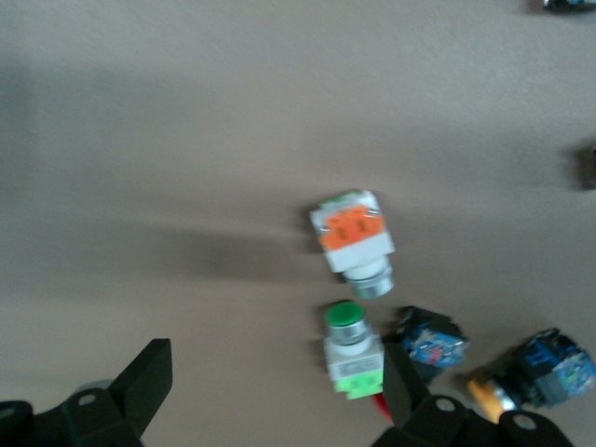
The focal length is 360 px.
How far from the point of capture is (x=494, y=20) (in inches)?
7.47

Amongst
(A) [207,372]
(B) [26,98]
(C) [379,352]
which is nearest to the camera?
(B) [26,98]

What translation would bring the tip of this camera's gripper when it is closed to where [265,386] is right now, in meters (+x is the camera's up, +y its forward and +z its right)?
(-0.060, 0.112, -0.017)

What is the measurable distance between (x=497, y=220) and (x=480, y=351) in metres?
0.108

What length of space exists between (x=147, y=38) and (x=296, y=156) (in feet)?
0.325

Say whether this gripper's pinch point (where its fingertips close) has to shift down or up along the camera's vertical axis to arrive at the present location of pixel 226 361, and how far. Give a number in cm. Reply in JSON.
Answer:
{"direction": "down", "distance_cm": 3.7}

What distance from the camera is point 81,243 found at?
0.227 m

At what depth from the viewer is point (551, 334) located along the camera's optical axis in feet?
0.871

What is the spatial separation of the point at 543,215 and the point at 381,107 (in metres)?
0.132

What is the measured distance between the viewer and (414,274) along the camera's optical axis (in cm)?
24.7

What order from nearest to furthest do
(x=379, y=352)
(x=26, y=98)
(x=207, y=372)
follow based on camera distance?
1. (x=26, y=98)
2. (x=379, y=352)
3. (x=207, y=372)

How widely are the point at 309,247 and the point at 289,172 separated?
51 millimetres

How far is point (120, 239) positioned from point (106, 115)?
75 mm

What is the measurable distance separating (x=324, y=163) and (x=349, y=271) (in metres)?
0.065

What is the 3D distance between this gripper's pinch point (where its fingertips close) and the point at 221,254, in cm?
9.2

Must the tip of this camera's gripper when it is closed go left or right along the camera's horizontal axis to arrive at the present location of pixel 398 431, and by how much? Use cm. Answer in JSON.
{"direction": "right", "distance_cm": 3.4}

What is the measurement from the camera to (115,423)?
0.290 ft

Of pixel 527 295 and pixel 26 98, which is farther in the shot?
pixel 527 295

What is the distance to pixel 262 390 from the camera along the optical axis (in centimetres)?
27.8

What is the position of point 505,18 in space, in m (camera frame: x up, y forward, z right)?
(0.111, 0.189, 0.108)

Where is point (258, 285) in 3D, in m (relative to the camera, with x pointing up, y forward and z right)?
(-0.039, 0.243, -0.029)

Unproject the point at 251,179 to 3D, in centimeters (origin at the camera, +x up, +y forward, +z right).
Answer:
(2.9, 21.6, -2.9)

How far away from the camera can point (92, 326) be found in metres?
0.250

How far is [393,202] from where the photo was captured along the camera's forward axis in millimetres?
226

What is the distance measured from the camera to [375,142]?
8.30 inches

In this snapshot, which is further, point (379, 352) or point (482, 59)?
point (379, 352)
